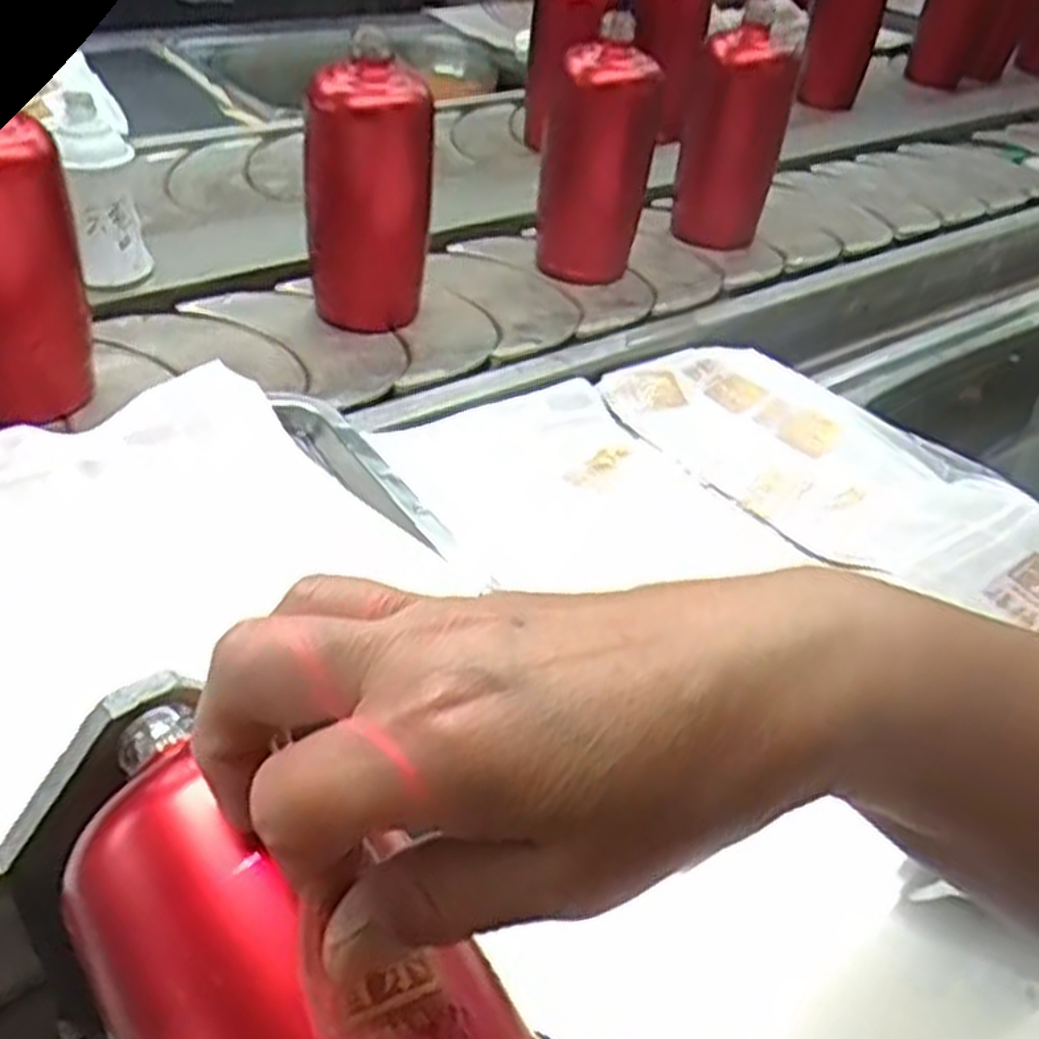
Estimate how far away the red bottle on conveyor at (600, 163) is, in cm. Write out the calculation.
Edges: (617, 43), (573, 284)
Real size ≈ 19.2 cm
Size in pixels = √((617 - 573)² + (284 - 43)²) = 245 px
Focal length ≈ 1020 px
Depth = focal length × real size / size in pixels = 1020 × 19.2 / 245 = 79.9 cm
